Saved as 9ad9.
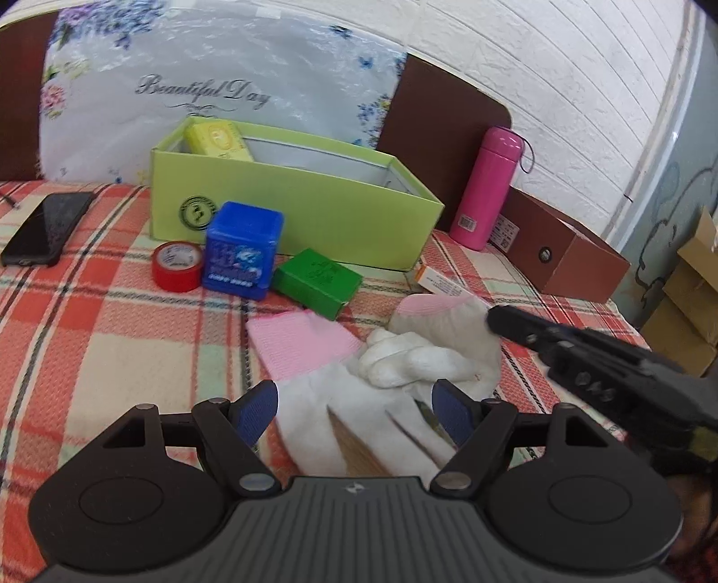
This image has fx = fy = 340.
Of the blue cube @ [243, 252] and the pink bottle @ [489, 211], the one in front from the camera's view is the blue cube.
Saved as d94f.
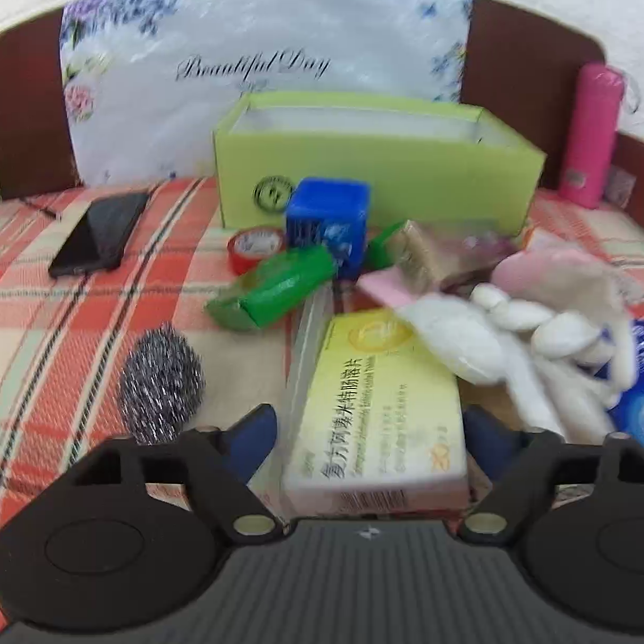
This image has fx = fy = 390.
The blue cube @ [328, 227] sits 0.255m from the camera.
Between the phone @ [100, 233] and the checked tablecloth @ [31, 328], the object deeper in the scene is the phone.
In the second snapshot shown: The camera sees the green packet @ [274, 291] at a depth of 0.225m.
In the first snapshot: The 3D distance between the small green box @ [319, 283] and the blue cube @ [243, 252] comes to 0.068m.
